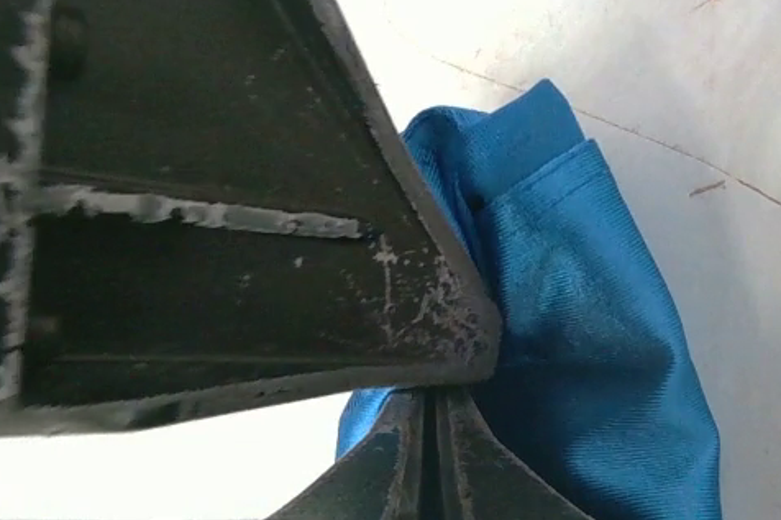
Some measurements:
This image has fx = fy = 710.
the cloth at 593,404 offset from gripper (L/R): Right 27mm.
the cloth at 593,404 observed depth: 118mm.
